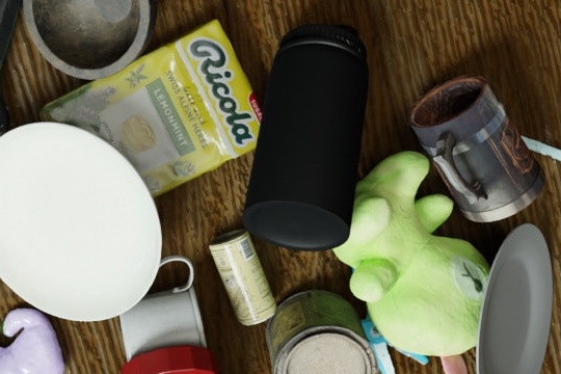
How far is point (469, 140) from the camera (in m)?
0.794
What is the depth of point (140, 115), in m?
0.824
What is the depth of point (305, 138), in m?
0.764
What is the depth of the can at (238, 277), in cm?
86.7
